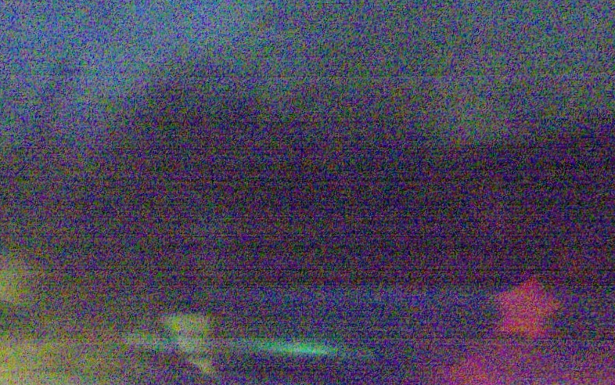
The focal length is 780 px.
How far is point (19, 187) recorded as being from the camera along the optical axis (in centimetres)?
2322

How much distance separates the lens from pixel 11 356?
14.7 meters

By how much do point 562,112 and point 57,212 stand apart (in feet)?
44.3

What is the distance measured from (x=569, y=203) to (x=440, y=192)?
2.90m

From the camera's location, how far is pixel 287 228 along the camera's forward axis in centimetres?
1366

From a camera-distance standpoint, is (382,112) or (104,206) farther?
(104,206)

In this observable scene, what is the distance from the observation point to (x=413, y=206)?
537 inches

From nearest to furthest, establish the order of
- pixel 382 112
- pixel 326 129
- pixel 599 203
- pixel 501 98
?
pixel 599 203, pixel 501 98, pixel 382 112, pixel 326 129

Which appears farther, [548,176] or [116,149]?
[116,149]

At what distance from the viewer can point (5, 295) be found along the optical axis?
1862cm

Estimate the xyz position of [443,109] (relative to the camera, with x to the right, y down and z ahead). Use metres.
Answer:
(2.25, -1.33, 13.42)

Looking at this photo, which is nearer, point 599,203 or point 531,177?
point 599,203

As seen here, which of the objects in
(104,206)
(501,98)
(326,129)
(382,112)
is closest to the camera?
(501,98)

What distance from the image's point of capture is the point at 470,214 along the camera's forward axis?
11885mm

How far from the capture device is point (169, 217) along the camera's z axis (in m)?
18.9

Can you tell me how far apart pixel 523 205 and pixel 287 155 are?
6.42m

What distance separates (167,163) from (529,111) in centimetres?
814

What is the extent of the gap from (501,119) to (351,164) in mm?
2673

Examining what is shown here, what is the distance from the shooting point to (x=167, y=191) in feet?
58.7

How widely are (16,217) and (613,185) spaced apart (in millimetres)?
13448

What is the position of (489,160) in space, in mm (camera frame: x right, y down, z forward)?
(3166, -516, 13972)

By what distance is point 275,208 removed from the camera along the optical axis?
50.0 feet

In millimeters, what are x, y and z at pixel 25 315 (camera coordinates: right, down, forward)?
(-6345, 2679, 17048)
